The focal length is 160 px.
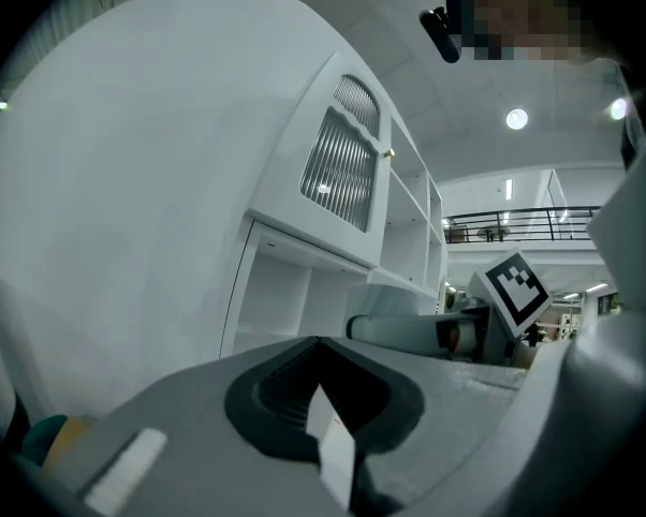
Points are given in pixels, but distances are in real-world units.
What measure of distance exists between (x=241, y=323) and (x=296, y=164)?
41.8 centimetres

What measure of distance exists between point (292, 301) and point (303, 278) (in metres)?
0.083

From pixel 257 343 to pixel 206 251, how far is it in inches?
14.01

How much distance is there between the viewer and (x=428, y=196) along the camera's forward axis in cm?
68.6

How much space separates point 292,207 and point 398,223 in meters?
0.664

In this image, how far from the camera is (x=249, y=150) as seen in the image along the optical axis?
0.191 metres

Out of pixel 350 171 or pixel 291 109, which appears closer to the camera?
pixel 291 109

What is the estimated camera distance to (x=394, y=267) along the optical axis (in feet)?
2.354

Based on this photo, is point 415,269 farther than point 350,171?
Yes

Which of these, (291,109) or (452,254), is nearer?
(291,109)

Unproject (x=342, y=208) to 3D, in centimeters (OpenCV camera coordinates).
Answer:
(3.8, -9.5, 29.8)

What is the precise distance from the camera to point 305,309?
50.6cm

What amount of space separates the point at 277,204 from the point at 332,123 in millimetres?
237

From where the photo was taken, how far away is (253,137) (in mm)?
193

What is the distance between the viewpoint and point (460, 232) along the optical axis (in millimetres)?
3275

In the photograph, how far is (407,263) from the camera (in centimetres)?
67.9

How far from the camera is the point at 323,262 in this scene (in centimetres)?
32.8

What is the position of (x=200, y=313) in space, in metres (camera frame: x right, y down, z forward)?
(-0.151, 0.069, 0.164)

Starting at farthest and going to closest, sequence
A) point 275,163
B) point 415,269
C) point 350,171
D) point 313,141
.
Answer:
1. point 415,269
2. point 350,171
3. point 313,141
4. point 275,163

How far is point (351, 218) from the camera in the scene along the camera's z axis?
0.312 meters

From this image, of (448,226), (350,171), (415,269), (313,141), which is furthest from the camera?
(448,226)

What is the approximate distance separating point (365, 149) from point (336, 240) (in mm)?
264

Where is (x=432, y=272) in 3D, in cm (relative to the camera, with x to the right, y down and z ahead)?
(61.2, 8.2, 80.9)
